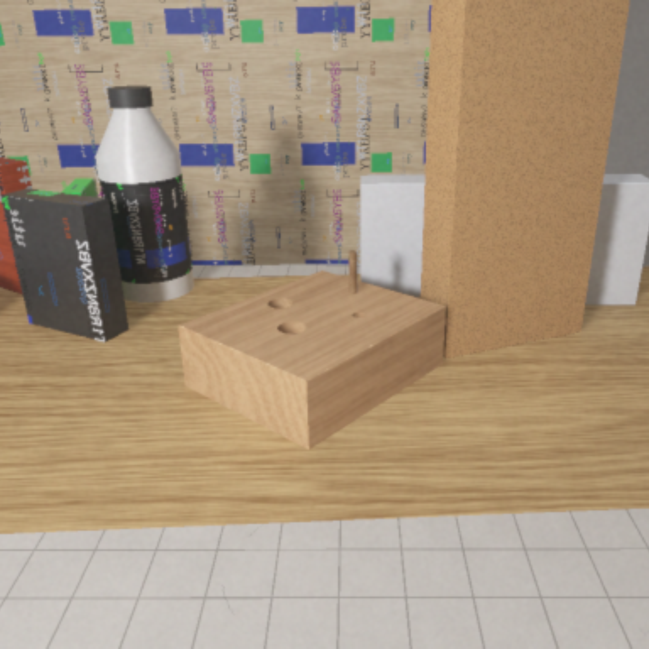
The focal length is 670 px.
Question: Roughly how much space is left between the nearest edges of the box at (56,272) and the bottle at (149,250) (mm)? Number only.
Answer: 42

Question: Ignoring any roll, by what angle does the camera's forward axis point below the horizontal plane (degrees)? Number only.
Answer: 24

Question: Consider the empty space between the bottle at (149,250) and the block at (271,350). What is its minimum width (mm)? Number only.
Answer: 118

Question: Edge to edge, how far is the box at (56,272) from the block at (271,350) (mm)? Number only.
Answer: 88

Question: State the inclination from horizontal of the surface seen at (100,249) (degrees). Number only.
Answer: 90

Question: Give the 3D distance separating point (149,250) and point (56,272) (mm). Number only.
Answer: 73

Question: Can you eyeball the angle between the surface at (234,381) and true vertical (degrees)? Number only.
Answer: 0

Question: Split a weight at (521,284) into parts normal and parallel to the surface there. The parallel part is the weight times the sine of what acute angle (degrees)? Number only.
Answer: 90

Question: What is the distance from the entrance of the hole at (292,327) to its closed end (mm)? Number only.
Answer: 7

